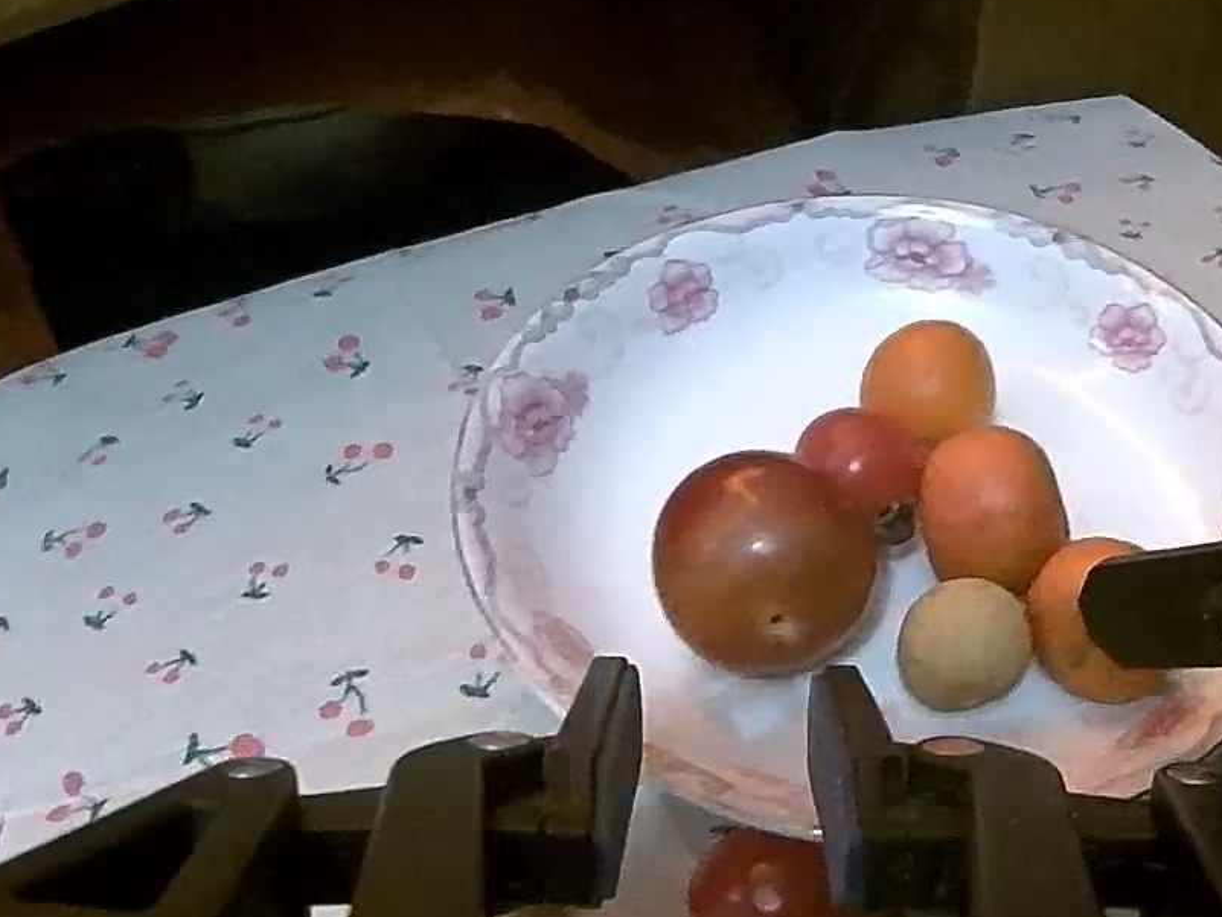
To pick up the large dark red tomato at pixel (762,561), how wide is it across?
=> 4.2 centimeters
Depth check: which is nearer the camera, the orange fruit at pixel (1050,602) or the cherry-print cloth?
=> The orange fruit
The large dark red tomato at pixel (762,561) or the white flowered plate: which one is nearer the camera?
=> The large dark red tomato
